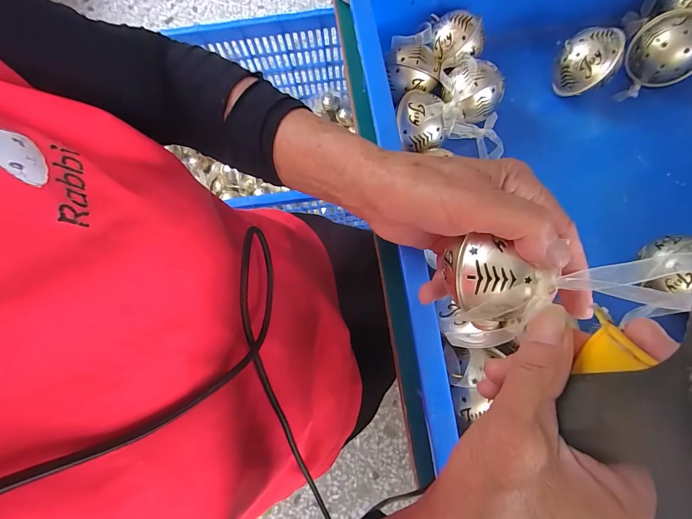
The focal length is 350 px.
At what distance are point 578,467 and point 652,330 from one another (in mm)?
61

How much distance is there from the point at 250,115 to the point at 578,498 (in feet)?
0.84

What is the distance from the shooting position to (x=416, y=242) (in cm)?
21.9

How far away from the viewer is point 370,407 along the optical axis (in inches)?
17.43

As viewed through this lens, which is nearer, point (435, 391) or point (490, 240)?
point (490, 240)

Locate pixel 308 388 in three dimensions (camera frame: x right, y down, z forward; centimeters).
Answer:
(-3.5, 12.1, 32.3)

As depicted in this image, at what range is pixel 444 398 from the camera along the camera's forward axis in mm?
222

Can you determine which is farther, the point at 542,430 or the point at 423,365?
the point at 423,365

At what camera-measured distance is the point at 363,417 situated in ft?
1.43

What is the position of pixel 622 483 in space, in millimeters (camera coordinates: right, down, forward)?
(94, 76, 118)

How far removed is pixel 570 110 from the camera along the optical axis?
349 millimetres

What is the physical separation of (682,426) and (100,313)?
0.701 ft

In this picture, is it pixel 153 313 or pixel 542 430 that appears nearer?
pixel 542 430

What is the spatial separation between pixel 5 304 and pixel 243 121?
6.42 inches

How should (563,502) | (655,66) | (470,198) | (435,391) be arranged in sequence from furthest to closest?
(655,66)
(435,391)
(470,198)
(563,502)

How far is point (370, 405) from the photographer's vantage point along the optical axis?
1.456 feet

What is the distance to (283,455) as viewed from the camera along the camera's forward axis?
0.947 ft

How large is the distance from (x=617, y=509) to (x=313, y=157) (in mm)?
206

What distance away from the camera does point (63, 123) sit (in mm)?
176

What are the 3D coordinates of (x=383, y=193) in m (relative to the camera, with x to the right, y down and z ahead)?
(0.020, -0.035, 0.182)

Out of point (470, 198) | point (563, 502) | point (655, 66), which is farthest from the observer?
point (655, 66)

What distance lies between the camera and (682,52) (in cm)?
30.2

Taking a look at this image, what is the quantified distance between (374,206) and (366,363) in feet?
1.03
